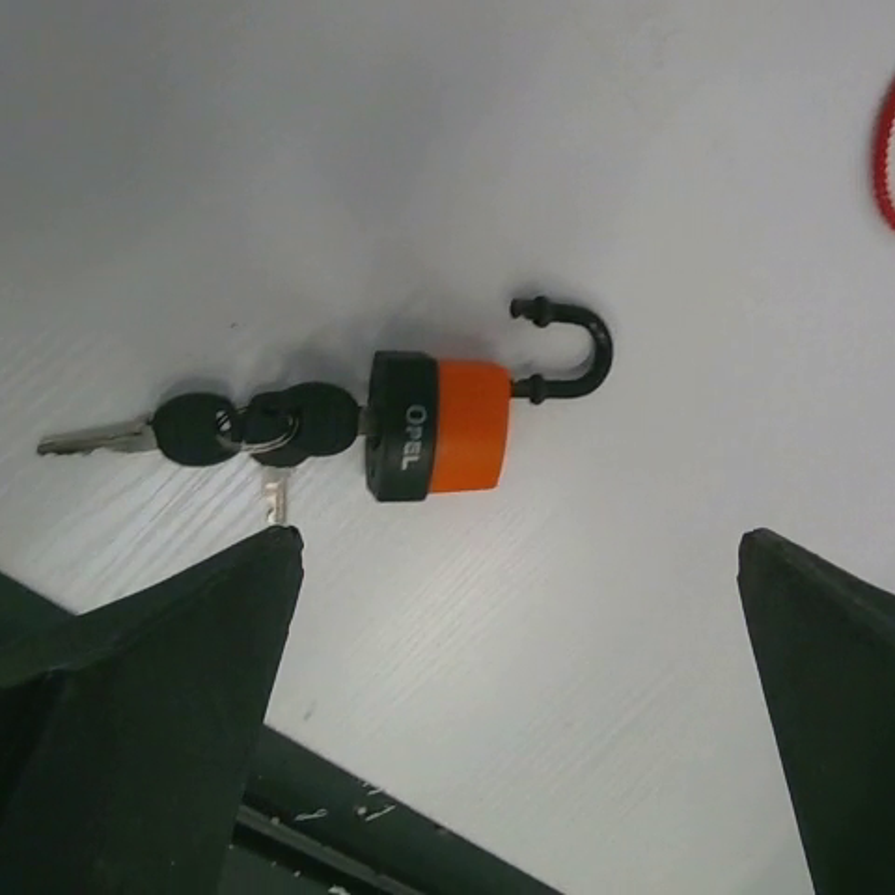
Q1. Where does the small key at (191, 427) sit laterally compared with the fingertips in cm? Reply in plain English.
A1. The lateral move that lines the hand up with the small key at (191, 427) is 9.7 cm to the left.

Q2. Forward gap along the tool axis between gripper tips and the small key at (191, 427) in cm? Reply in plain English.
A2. The forward offset of the small key at (191, 427) from the gripper's fingertips along the gripper's pointing direction is 6.1 cm.

